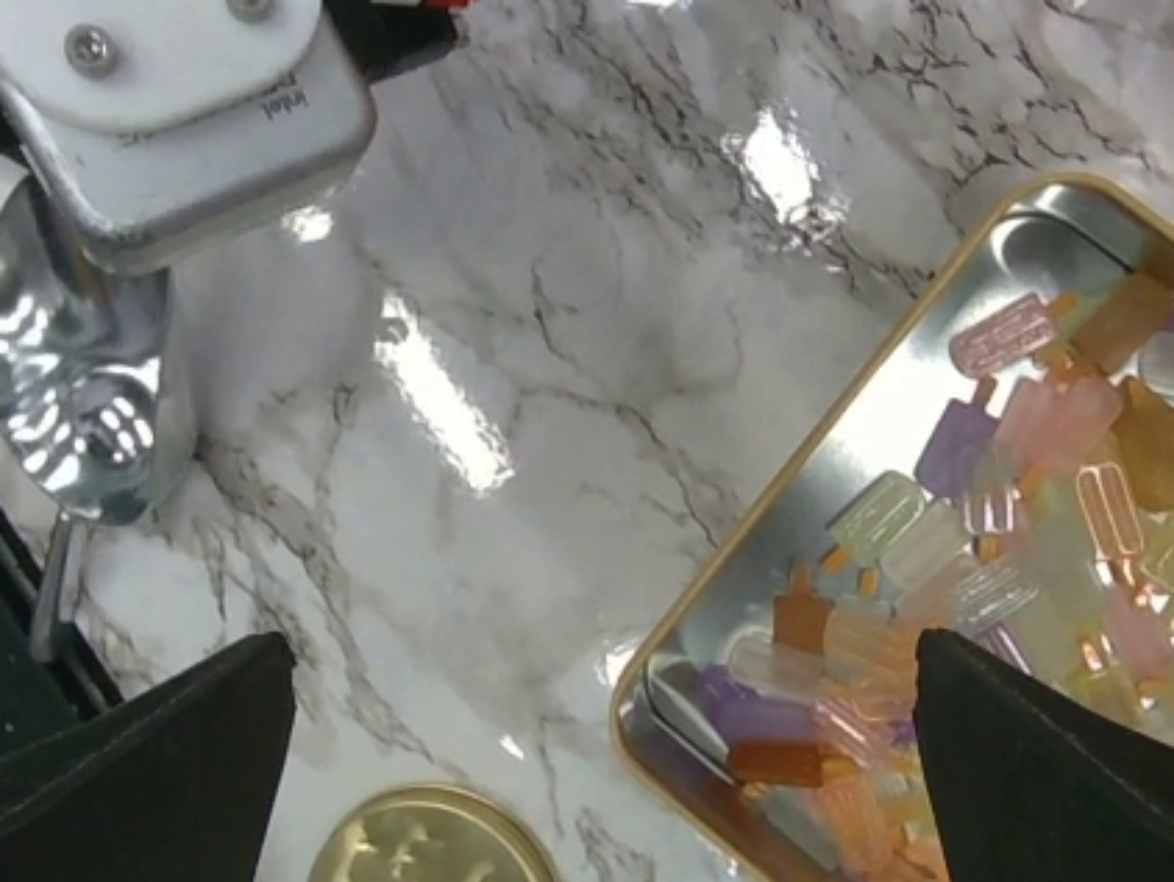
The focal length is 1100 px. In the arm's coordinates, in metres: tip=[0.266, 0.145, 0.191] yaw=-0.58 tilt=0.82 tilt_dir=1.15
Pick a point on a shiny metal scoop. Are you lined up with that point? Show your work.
Shiny metal scoop: at (93, 410)
Where the gripper would land if lowered straight down: (717, 549)
Error right in the picture ≈ -0.184 m
Error up in the picture ≈ 0.042 m
Picture right, in the arm's axes = (cos(yaw), sin(yaw)) = (cos(-0.58), sin(-0.58)) = (0.836, -0.548)
Picture up, in the arm's axes = (-sin(yaw), cos(yaw)) = (0.548, 0.836)
Move = error right · picture right + error up · picture up = -0.184 · (0.836, -0.548) + 0.042 · (0.548, 0.836) = (-0.131, 0.136) m
Goal = tip + move = (0.266, 0.145) + (-0.131, 0.136) = (0.135, 0.281) m
Distance to move = √((-0.131)² + 0.136²) = 0.189 m
Lined up (within 0.02 m)? 0.189 ≥ 0.02, so no
